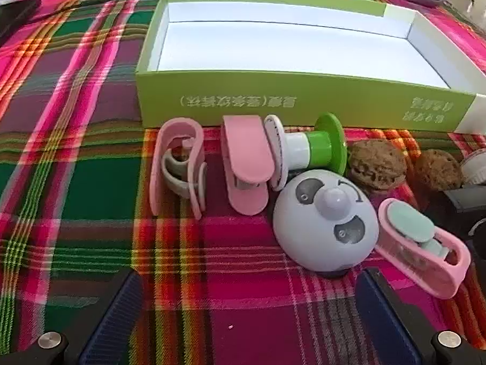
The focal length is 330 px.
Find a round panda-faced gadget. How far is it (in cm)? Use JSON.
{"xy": [324, 220], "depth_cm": 12.2}
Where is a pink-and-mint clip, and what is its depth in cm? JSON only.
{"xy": [420, 244], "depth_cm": 11.5}
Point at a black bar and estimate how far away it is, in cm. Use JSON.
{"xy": [485, 201], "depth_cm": 12.6}
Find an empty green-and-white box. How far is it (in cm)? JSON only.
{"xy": [303, 99], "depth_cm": 16.5}
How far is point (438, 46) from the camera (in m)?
0.241
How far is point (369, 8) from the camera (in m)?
0.260
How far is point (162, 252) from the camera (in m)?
0.128
